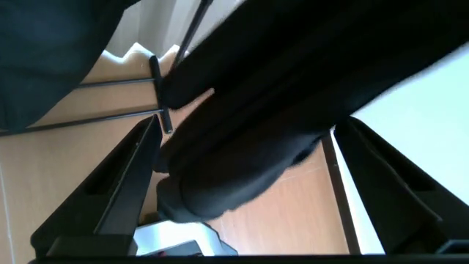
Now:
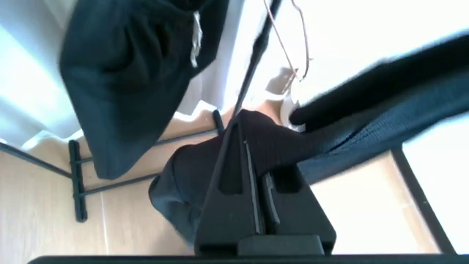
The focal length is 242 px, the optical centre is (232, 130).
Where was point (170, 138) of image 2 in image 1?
[96, 82]
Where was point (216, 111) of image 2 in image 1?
[154, 58]
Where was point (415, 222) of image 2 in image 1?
[325, 184]
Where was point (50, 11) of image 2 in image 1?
out of view
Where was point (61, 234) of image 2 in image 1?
out of view
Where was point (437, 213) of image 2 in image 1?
[342, 177]
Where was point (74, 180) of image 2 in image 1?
out of view
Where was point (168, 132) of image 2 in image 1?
[94, 74]
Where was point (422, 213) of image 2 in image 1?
[332, 176]
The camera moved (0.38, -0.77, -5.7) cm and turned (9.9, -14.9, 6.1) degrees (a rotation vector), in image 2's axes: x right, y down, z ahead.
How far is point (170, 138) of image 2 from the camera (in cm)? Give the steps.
Same point in image 1: (96, 82)
Lens distortion: small
Corrected for the turn = (96, 82) rotated by (-9.9, 14.9, -6.1) degrees = (169, 137)
Disparity in x = 169 − 170 = -1 px, too small to triangulate
Estimated depth ≈ 131.1 cm
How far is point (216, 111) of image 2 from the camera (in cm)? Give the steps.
Same point in image 1: (154, 58)
Lens distortion: small
Corrected for the turn = (154, 58) rotated by (-9.9, 14.9, -6.1) degrees = (216, 109)
Disparity in y = 109 − 111 = -2 px, too small to triangulate
Estimated depth ≈ 140.3 cm
